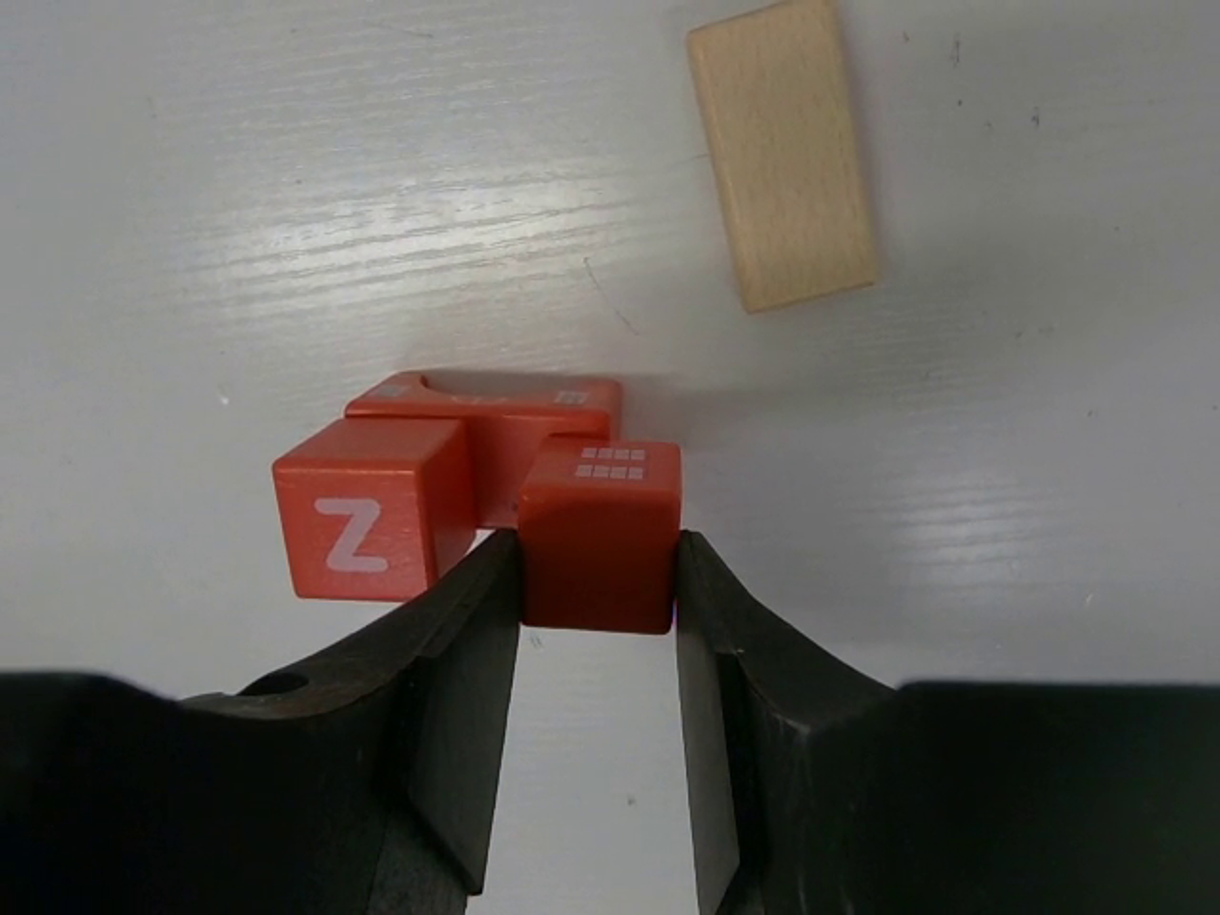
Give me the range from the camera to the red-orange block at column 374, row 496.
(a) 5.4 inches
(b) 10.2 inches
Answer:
(a)
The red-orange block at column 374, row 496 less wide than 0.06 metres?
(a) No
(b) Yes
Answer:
(b)
